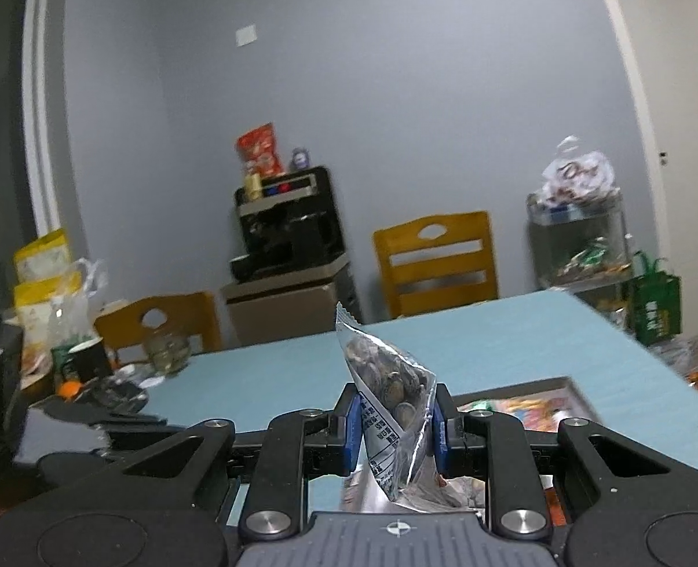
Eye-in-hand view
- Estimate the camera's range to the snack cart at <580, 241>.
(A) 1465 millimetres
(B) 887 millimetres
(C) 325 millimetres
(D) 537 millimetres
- (A) 1465 millimetres
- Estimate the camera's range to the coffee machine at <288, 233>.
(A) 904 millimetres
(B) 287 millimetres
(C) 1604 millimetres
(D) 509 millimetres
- (C) 1604 millimetres
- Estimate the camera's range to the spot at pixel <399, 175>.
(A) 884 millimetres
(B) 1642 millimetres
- (B) 1642 millimetres
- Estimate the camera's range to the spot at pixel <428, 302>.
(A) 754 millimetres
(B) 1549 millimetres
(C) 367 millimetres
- (B) 1549 millimetres
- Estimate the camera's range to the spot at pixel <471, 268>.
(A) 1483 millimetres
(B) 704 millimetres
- (A) 1483 millimetres
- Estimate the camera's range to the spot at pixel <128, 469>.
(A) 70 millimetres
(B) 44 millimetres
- (A) 70 millimetres
